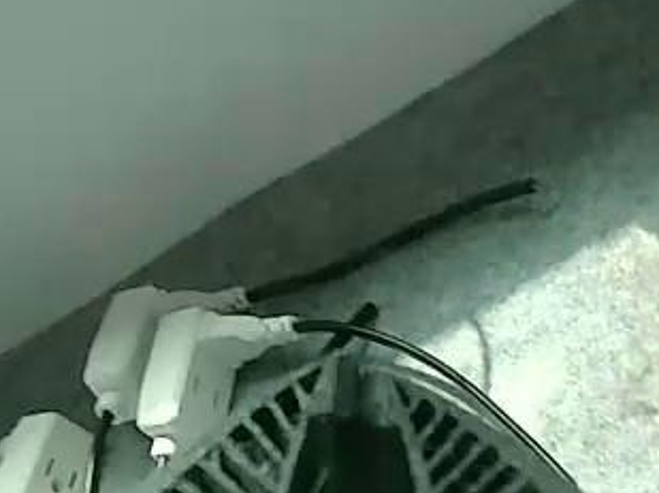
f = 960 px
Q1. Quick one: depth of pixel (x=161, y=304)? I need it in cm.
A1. 41.8cm.

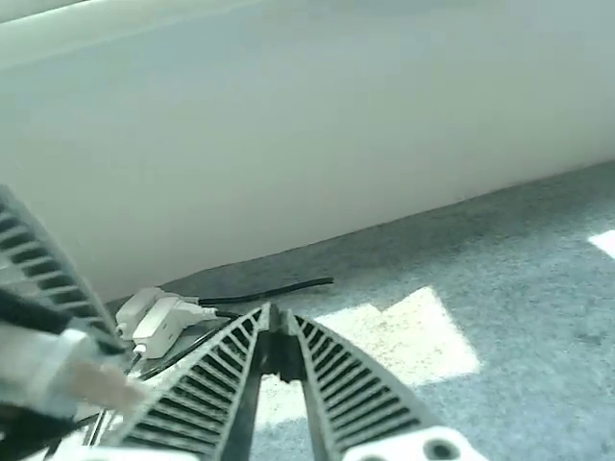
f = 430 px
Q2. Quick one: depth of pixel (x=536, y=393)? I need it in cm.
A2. 29.4cm.

